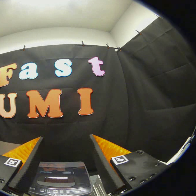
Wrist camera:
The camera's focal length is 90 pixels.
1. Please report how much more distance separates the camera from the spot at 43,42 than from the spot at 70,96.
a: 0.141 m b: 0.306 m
a
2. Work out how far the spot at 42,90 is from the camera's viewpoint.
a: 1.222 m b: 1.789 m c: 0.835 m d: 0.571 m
c
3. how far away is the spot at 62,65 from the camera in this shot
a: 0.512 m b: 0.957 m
b
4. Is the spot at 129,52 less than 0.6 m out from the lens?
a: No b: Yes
a
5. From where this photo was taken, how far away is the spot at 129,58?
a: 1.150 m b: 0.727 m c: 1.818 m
a
